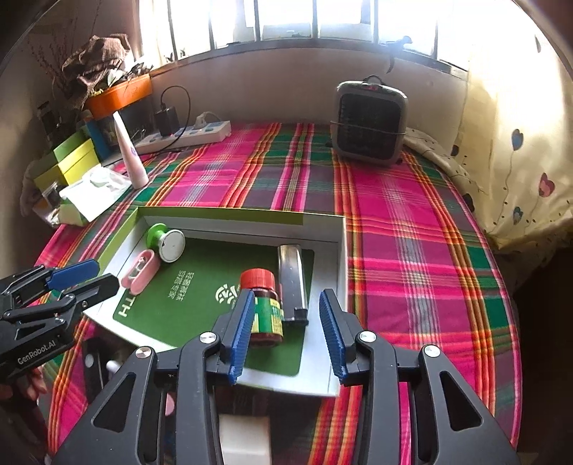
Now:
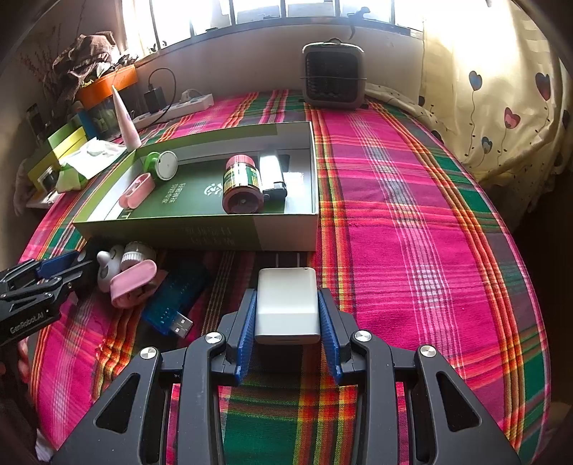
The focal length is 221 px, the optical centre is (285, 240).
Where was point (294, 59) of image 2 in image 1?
[325, 90]
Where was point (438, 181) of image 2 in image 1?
[467, 292]
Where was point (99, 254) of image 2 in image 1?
[106, 365]
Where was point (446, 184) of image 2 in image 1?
[474, 294]
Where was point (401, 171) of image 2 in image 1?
[432, 280]
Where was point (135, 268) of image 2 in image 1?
hidden
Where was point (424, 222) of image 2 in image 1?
hidden
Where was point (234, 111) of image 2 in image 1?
[253, 152]
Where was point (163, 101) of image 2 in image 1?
[176, 123]
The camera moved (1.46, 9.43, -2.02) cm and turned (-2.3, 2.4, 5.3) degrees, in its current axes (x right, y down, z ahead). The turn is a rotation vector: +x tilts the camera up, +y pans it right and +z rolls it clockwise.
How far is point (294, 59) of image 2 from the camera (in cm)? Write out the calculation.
Match in image 1: (325, 90)
Lens distortion: too large to triangulate
Depth by eye ≈ 42.5 cm
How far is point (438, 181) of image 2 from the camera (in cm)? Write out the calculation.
Match in image 1: (467, 292)
Lens distortion: too large to triangulate
Depth by eye ≈ 19.5 cm
